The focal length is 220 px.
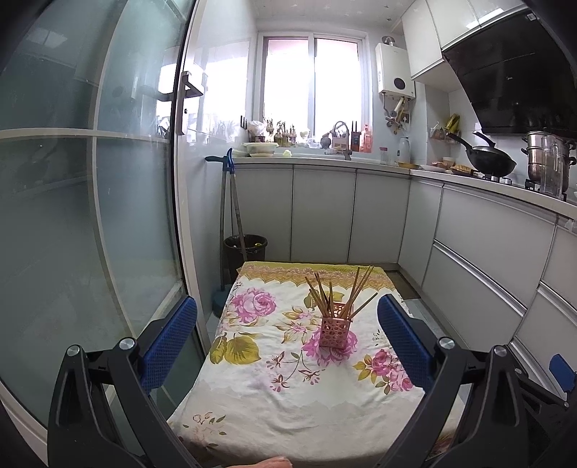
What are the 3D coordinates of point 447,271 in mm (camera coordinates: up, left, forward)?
(-187, -809, 913)

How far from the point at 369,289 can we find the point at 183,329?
2.588 ft

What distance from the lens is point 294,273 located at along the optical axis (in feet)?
2.866

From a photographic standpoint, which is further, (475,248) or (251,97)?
(251,97)

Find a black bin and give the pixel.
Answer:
(246, 248)

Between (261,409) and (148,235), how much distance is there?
1.381 ft

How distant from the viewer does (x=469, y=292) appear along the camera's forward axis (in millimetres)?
723

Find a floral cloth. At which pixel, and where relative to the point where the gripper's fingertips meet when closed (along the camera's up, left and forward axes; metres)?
(252,392), offset (-0.289, 0.075, 0.238)

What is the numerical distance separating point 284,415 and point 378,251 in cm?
137.5

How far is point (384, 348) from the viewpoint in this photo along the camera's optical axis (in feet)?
1.615

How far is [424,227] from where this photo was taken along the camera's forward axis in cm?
116.6

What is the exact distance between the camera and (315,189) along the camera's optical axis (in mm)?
1379

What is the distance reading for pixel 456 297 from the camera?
814 mm

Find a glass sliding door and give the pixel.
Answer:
[89,216]

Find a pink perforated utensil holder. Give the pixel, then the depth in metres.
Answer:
(334, 331), 0.496 metres

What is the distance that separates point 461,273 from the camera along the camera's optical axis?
2.623 ft

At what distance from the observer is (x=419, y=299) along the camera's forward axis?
3.953ft

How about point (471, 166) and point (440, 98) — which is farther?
point (440, 98)

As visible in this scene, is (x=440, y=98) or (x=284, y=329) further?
(x=440, y=98)

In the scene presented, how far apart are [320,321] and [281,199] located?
93.2 cm

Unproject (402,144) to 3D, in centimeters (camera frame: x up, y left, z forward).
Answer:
(80.5, -100.5, 165.8)
